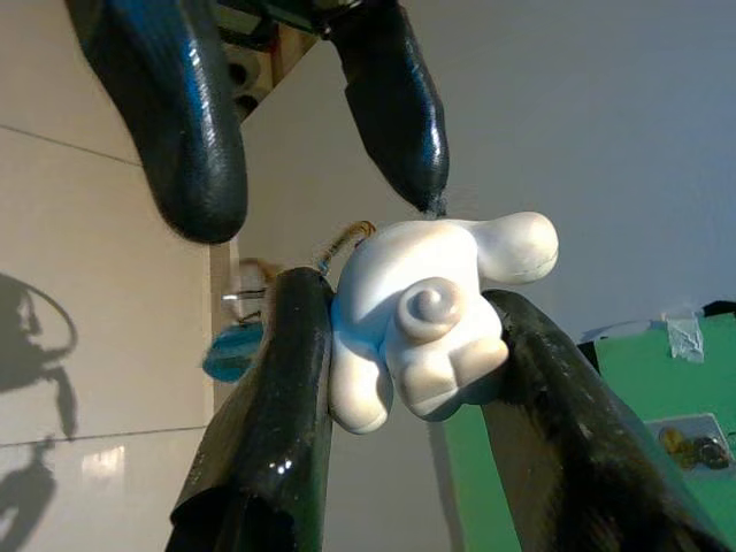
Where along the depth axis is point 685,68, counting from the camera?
44.1 cm

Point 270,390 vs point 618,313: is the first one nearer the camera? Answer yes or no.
Yes

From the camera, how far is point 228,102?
8.2 cm

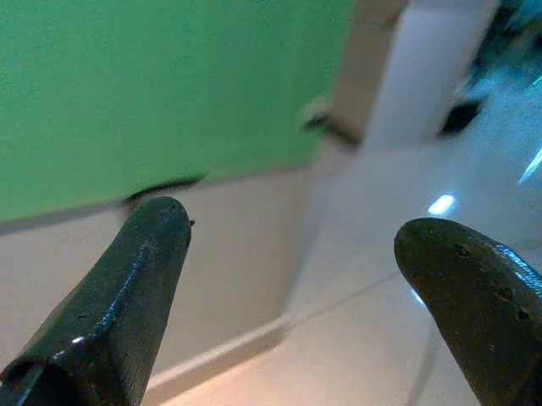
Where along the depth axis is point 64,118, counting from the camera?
32.8 cm

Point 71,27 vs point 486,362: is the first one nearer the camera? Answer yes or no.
No

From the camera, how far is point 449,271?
8.1 cm

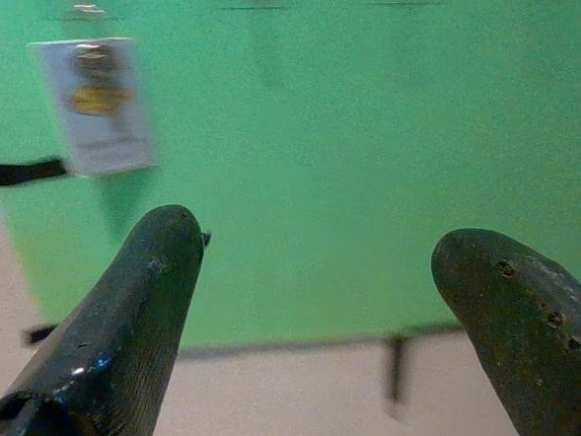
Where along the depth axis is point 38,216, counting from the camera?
32.8 cm

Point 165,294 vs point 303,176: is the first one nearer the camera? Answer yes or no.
Yes

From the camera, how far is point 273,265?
36.6 cm

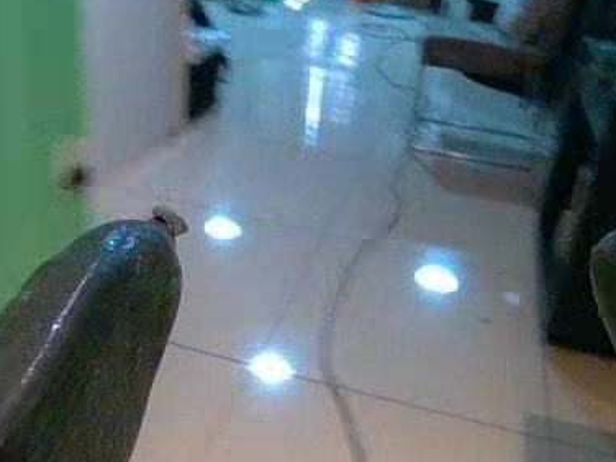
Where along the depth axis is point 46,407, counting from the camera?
6.5 cm

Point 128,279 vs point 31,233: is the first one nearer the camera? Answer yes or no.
Yes

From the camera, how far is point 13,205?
45.8 cm

